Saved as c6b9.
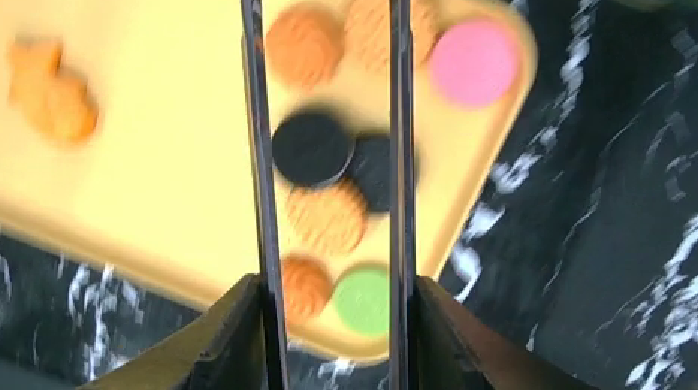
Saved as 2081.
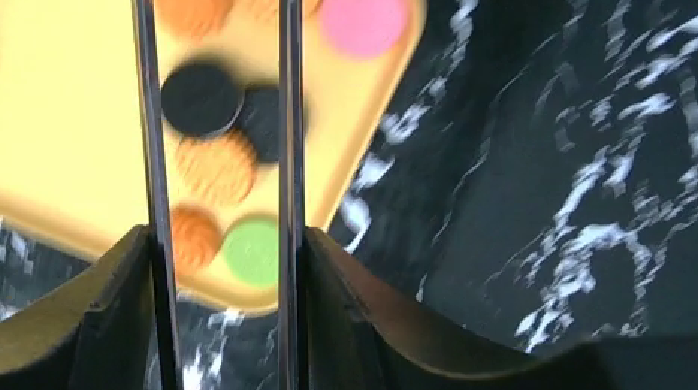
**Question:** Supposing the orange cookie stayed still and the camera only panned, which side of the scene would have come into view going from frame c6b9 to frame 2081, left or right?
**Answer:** right

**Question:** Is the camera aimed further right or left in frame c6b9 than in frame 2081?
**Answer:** left

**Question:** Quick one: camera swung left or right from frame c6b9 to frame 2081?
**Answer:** right

